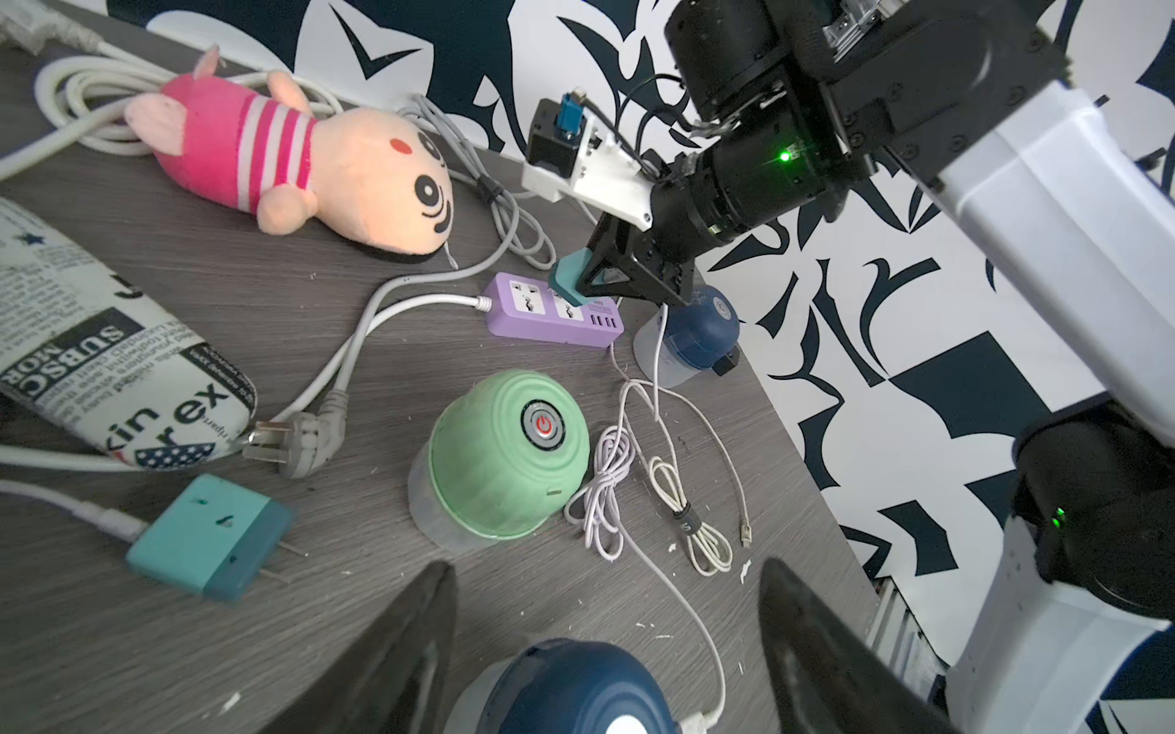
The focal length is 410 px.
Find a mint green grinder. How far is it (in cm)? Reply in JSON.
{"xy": [499, 465], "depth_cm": 20.6}
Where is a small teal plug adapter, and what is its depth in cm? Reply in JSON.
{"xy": [214, 536], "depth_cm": 18.8}
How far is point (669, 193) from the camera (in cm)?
26.5
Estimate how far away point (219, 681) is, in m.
0.19
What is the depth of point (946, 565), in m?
0.61
